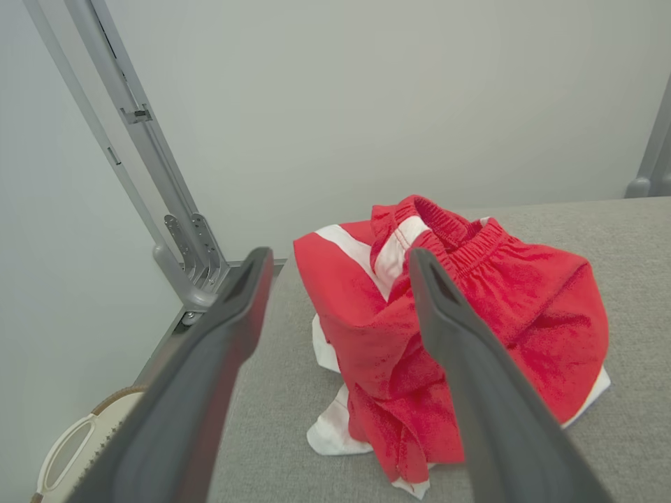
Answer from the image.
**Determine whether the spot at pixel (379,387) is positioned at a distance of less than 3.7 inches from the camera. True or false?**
False.

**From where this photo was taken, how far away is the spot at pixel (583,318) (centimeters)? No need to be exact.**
21 centimeters.

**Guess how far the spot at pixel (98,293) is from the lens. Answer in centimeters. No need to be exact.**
58 centimeters.

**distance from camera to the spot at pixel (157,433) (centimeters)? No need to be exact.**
6 centimeters.

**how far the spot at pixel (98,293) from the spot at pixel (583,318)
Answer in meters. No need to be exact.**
0.67 meters.

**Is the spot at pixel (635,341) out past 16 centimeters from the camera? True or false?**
True.

